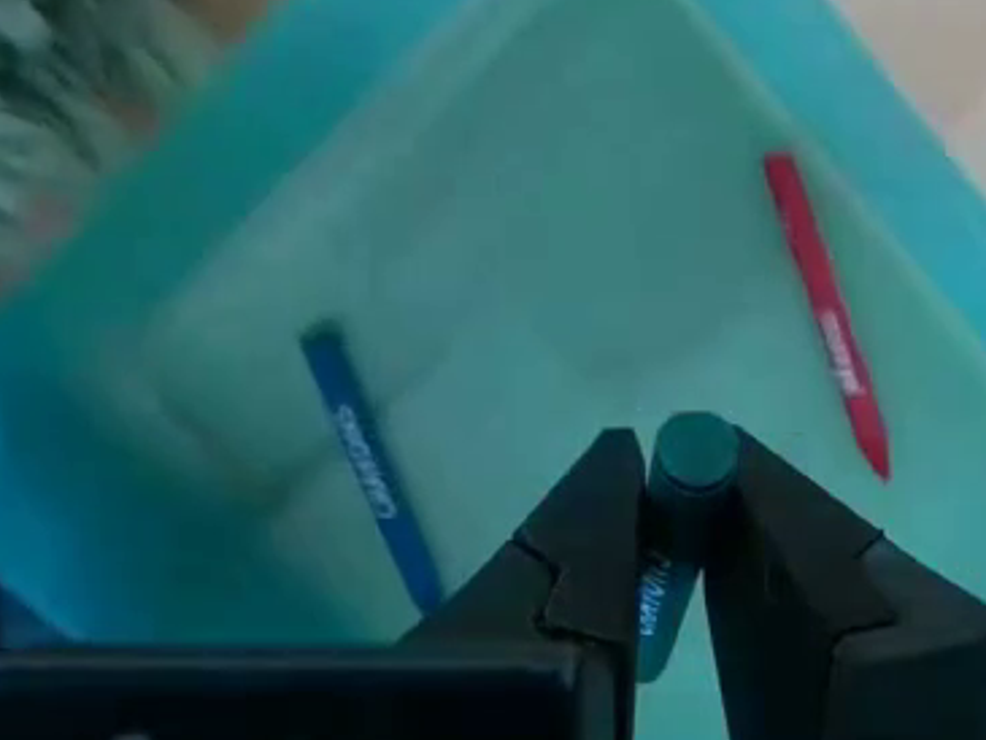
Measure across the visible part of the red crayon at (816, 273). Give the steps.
Actual span: about 9.1 cm
Opposite edges: (775, 155), (887, 479)
Span in pixels = sqrt((887 - 775)^2 + (479 - 155)^2) = 343 px
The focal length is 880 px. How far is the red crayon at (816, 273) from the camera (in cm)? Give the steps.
Distance from the camera = focal length * actual span / span in pixels = 880 * 9.1 / 343 = 23.3 cm
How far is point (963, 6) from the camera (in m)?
0.21
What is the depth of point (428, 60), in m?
0.21
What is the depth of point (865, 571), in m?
0.07
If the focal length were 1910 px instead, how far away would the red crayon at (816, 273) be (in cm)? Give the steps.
Distance from the camera = focal length * actual span / span in pixels = 1910 * 9.1 / 343 = 50.7 cm
